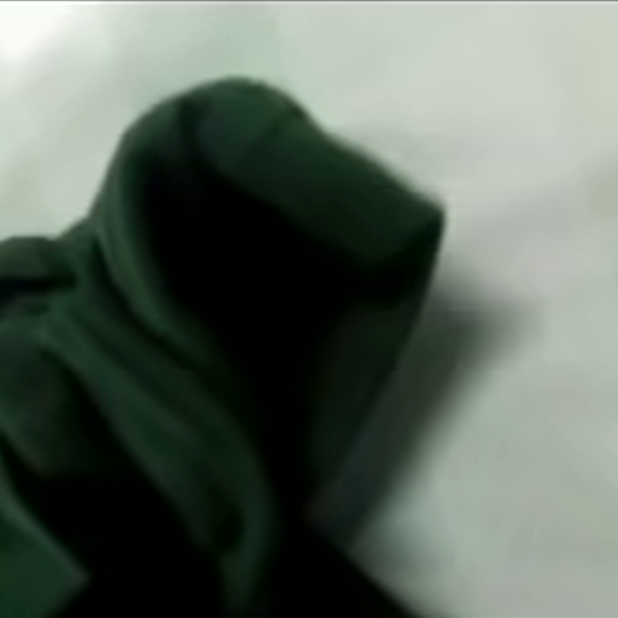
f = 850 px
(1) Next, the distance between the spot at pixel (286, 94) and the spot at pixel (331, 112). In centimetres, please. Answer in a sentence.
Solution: The segment joining the spot at pixel (286, 94) and the spot at pixel (331, 112) has a length of 0.9 centimeters.
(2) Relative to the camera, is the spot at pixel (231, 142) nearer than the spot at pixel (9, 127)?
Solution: yes
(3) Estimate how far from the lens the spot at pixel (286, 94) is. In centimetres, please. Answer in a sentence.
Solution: From the viewpoint of this photo, the spot at pixel (286, 94) is 14.9 centimeters away.
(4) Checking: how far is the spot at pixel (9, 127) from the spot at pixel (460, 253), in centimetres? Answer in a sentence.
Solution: The 3D distance between the spot at pixel (9, 127) and the spot at pixel (460, 253) comes to 12.2 centimeters.
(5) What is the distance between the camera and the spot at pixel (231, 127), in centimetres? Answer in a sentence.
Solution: The range from the camera to the spot at pixel (231, 127) is 14.5 centimeters.
